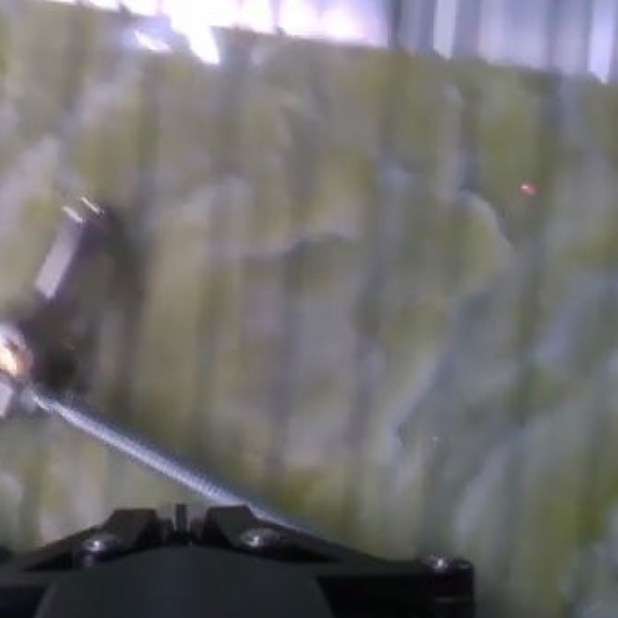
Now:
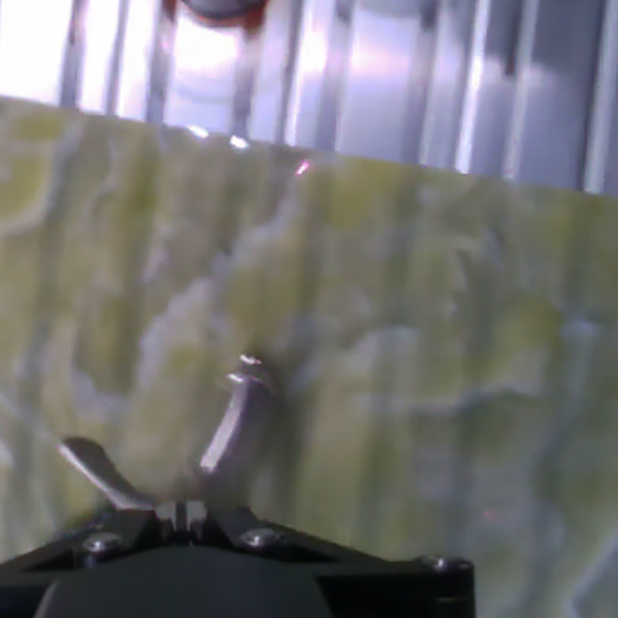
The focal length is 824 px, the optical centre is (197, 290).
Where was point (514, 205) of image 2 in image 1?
[334, 64]
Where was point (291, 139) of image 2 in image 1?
[128, 6]
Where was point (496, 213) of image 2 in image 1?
[317, 71]
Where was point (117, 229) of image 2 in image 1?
out of view
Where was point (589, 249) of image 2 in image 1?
[403, 103]
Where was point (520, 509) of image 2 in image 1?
[343, 341]
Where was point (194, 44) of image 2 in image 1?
out of view
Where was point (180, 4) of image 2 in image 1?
out of view
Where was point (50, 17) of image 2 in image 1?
out of view
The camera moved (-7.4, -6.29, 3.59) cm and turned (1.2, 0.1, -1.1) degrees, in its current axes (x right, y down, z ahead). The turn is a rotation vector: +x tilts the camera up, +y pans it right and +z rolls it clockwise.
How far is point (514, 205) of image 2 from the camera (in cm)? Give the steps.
Same point in image 1: (334, 64)
Lens distortion: small
Without the rotation = (334, 64) rotated by (-1.2, -0.1, 1.1) degrees = (336, 85)
Disparity in x = 336 − 514 = -178 px
Pixels from centre = 336 − 197 = 139 px
Depth = (focal length × move right − pixels from centre × move ahead) ÷ disparity = (824 × (-7.4) − 139 × 3.59) ÷ (-178) = (-6097.6 − 499.01) ÷ (-178) = -6596.61 ÷ (-178) = 37.1 cm
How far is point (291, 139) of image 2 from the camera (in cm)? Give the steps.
Same point in image 1: (128, 6)
Lens distortion: small
Without the rotation = (128, 6) rotated by (-1.2, -0.1, 1.1) degrees = (132, 24)
Disparity in x = 132 − 291 = -159 px
Pixels from centre = 132 − 197 = -65 px
Depth = (focal length × move right − pixels from centre × move ahead) ÷ disparity = (824 × (-7.4) − (-65) × 3.59) ÷ (-159) = (-6097.6 − (-233.35)) ÷ (-159) = -5864.25 ÷ (-159) = 36.9 cm
